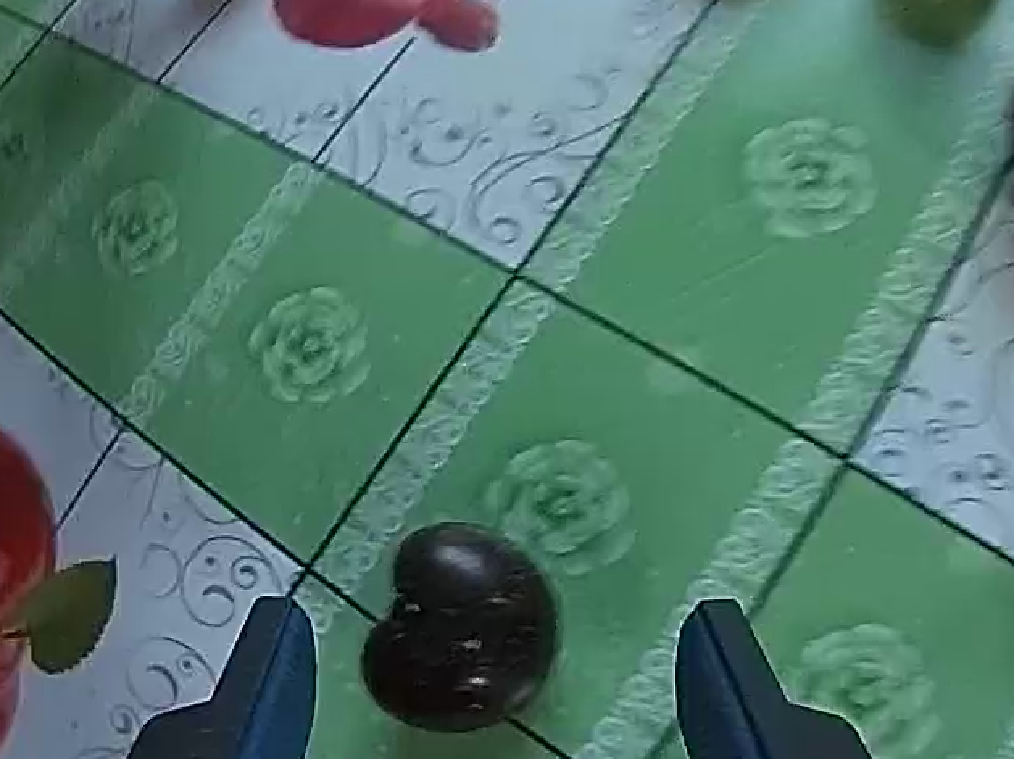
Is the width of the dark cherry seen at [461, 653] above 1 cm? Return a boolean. true
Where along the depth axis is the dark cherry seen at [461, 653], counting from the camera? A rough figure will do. 13 cm
